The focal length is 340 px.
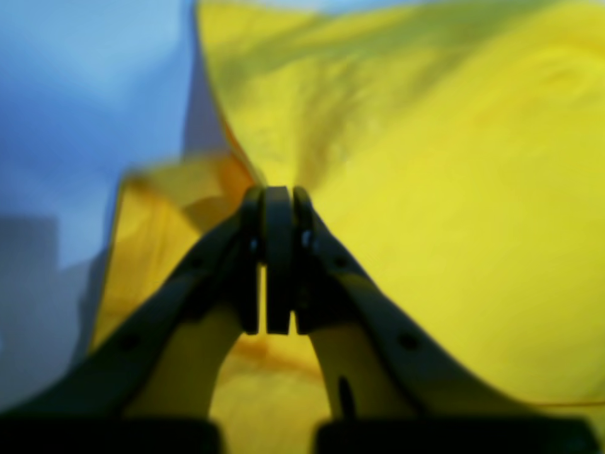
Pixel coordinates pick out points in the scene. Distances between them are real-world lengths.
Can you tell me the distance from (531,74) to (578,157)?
5.9cm

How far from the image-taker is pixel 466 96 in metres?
0.191

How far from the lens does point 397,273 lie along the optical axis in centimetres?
19.2

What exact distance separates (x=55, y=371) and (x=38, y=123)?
116mm

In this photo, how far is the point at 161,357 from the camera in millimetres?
58

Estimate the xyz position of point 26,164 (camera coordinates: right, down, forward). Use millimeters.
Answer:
(-123, -28, 141)

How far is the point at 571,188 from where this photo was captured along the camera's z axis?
0.717ft

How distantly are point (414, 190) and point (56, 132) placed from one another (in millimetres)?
177

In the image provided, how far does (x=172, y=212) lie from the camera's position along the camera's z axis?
0.495 ft

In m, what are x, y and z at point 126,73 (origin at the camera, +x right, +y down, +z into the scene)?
(-0.080, -0.070, 0.149)

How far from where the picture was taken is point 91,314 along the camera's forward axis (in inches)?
6.13

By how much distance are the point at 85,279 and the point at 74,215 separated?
0.030 meters

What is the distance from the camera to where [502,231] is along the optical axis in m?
0.208

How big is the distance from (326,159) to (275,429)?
0.479ft

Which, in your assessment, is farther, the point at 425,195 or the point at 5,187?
the point at 425,195

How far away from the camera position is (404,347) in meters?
0.064

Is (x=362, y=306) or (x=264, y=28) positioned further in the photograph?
(x=264, y=28)

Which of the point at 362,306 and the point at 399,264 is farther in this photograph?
the point at 399,264

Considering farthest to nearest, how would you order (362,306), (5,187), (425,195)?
(425,195) → (5,187) → (362,306)

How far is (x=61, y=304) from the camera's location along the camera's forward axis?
0.151m

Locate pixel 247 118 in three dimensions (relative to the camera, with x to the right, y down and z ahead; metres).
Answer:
(-0.025, -0.049, 0.154)

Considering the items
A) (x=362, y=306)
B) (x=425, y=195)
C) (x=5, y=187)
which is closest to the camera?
(x=362, y=306)

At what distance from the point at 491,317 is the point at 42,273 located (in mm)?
243
